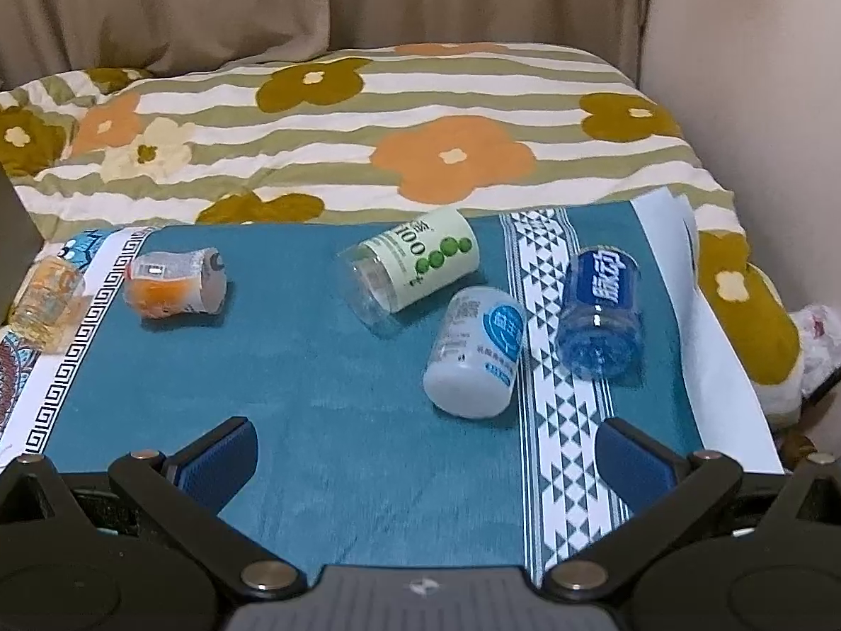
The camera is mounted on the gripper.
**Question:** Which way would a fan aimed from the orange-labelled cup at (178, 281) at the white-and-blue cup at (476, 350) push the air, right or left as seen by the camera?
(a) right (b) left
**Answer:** a

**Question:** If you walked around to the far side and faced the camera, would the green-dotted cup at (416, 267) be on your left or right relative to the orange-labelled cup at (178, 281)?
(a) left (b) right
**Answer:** a

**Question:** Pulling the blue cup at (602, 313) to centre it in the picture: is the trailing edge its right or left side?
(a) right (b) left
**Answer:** a

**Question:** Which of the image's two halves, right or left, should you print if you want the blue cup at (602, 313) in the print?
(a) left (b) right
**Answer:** b

